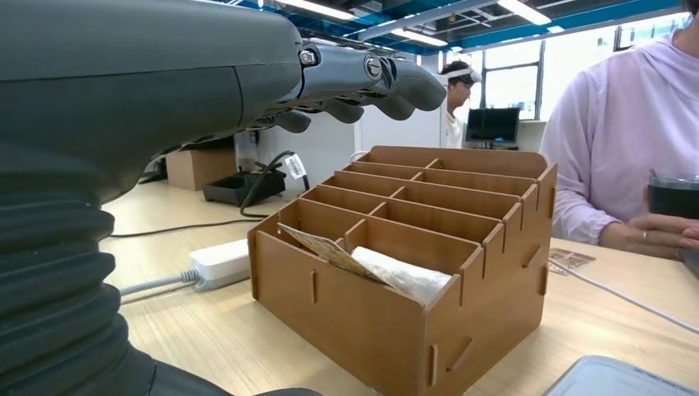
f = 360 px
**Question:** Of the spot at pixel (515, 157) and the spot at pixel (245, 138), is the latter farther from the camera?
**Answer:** yes

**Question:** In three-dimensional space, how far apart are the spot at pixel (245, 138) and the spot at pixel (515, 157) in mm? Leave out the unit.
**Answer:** 850

